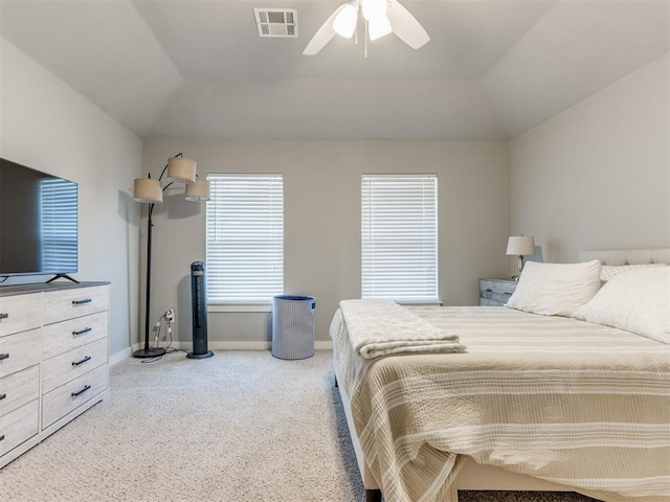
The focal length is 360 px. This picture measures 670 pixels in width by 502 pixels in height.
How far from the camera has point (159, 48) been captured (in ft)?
10.1

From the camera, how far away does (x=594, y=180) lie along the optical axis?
3025mm

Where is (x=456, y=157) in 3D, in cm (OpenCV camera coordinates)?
(148, -114, 432)

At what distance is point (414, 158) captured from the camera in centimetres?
431

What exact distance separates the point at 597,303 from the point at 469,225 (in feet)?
7.39

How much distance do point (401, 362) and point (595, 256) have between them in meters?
2.46

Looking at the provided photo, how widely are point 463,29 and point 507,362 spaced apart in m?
2.68

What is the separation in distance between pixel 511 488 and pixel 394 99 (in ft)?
11.5

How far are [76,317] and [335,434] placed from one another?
1.84 m

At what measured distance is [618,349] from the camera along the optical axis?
4.83 feet

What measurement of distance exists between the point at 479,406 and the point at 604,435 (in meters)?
0.46

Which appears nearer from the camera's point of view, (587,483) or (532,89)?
(587,483)

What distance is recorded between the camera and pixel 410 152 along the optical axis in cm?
431

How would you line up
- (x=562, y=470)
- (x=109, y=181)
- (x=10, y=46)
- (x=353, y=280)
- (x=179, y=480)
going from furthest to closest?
1. (x=353, y=280)
2. (x=109, y=181)
3. (x=10, y=46)
4. (x=179, y=480)
5. (x=562, y=470)

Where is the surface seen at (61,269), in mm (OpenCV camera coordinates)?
(-1935, 130, 2516)

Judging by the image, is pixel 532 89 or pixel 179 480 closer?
pixel 179 480

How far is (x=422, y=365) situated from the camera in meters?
1.32

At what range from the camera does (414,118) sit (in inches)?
158

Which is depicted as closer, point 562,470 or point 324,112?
point 562,470

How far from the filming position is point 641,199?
2590 millimetres

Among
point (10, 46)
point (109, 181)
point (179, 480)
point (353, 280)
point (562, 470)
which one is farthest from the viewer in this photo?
point (353, 280)

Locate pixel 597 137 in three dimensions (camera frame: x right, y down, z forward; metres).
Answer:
(2.20, -0.95, 2.98)

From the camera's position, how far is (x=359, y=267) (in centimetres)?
426
